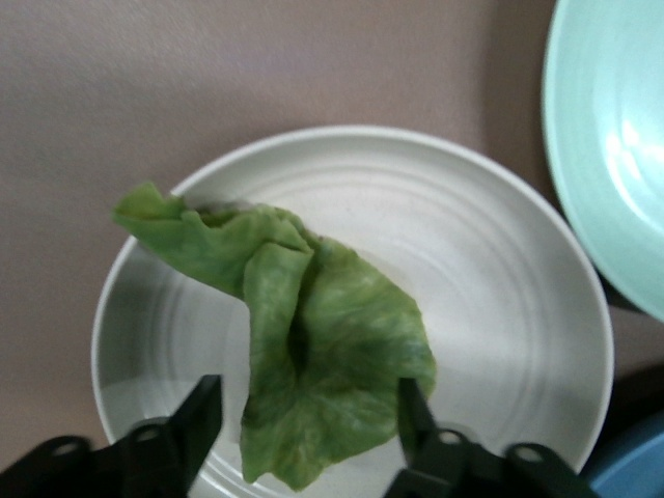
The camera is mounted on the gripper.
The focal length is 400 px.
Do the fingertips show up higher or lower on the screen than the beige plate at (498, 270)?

Lower.

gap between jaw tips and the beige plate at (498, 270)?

Roughly 9.2 centimeters.

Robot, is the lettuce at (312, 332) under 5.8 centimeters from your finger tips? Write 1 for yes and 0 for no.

1

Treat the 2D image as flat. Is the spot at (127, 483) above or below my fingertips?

Below.

